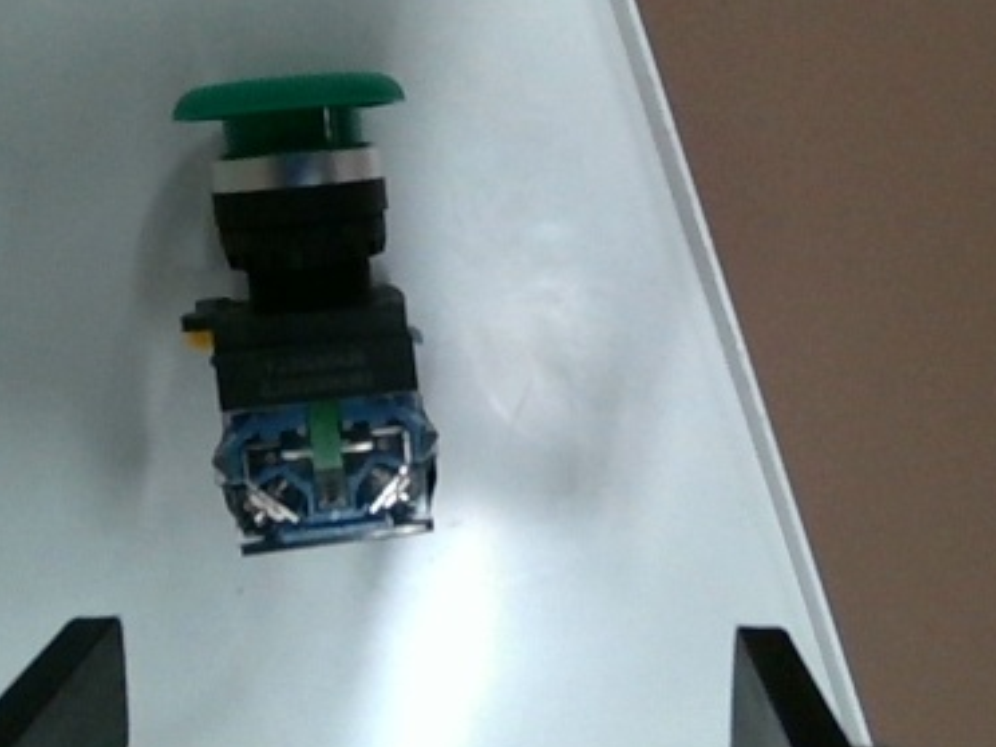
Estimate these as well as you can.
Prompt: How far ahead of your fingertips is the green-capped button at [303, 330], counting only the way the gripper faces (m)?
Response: 0.015 m

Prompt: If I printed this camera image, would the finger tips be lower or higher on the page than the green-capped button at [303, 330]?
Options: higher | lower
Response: lower

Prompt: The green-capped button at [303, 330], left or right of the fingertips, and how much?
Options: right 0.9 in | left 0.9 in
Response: left 0.9 in

